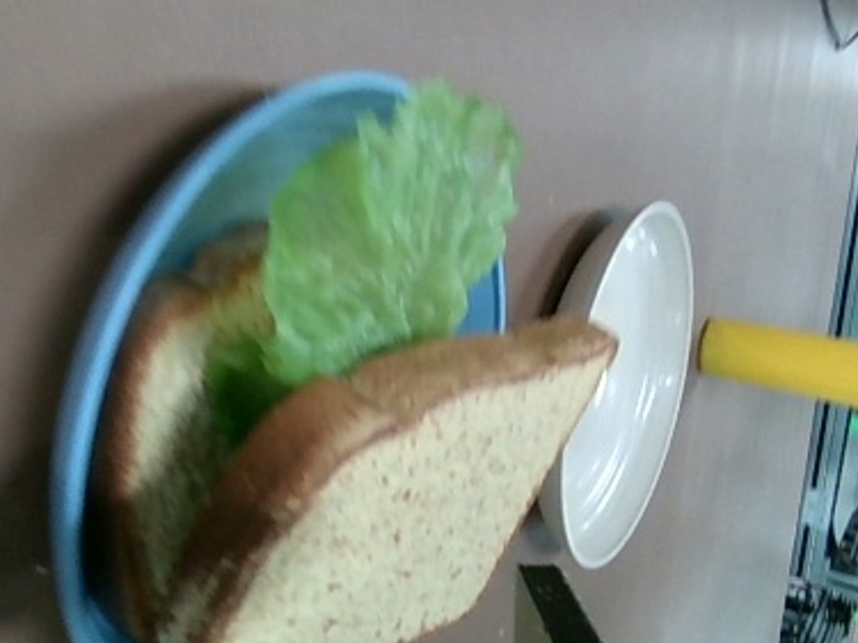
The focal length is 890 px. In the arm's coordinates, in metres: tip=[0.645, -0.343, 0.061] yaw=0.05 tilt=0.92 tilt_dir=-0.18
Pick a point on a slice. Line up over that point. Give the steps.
Slice: pixel (358, 525)
Going straight down, the gripper lands at: (88, 500)
Gap right in the picture: about 0.041 m
Gap up in the picture: about -0.011 m
Picture right, in the arm's axes = (cos(yaw), sin(yaw)) = (cos(0.05), sin(0.05)) = (0.999, 0.050)
Picture up, in the arm's axes = (-sin(yaw), cos(yaw)) = (-0.050, 0.999)
Move = gap right * picture right + gap up * picture up = 0.041 * (0.999, 0.050) + (-0.011) * (-0.050, 0.999) = (0.042, -0.009) m
Goal = tip + move = (0.645, -0.343) + (0.042, -0.009) = (0.687, -0.352) m
Length of the move = sqrt(0.042^2 + (-0.009)^2) = 0.043 m
Lined up to begin with (within 0.02 m)? 0.043 >= 0.02, so no
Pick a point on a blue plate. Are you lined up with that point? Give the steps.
Blue plate: pixel (225, 186)
Going straight down, the gripper lands at: (88, 500)
Gap right in the picture: about 0.053 m
Gap up in the picture: about 0.060 m
Picture right, in the arm's axes = (cos(yaw), sin(yaw)) = (cos(0.05), sin(0.05)) = (0.999, 0.050)
Picture up, in the arm's axes = (-sin(yaw), cos(yaw)) = (-0.050, 0.999)
Move = gap right * picture right + gap up * picture up = 0.053 * (0.999, 0.050) + 0.060 * (-0.050, 0.999) = (0.050, 0.063) m
Goal = tip + move = (0.645, -0.343) + (0.050, 0.063) = (0.695, -0.280) m
Length of the move = sqrt(0.050^2 + 0.063^2) = 0.080 m
Lined up (within 0.02 m)? 0.080 >= 0.02, so no
